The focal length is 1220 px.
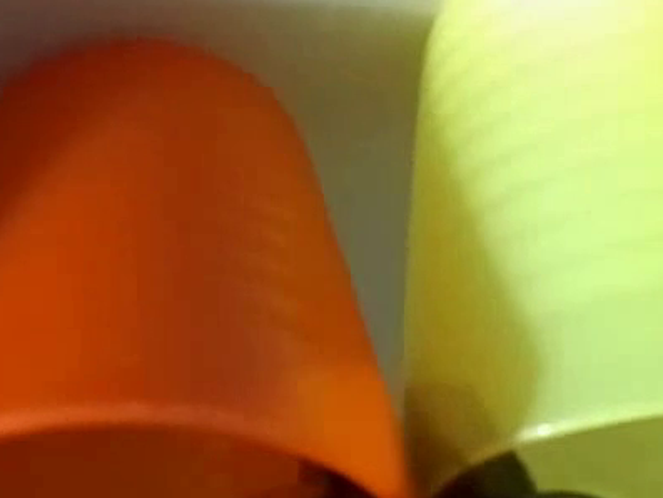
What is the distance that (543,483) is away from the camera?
0.475 ft

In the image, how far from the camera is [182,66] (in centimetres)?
18.2

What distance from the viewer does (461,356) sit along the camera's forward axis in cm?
14.9

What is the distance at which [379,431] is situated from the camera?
0.142 meters

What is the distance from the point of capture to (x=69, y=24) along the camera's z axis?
17.8 cm

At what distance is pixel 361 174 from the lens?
0.236 m

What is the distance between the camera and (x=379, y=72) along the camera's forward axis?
20.9 cm

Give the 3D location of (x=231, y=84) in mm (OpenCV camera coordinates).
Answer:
(-15, -25, 187)

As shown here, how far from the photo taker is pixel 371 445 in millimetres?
137

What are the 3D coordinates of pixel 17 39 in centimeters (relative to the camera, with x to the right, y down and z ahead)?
(-4.6, -3.1, 17.8)

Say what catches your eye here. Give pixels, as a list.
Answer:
- orange cup (139, 248)
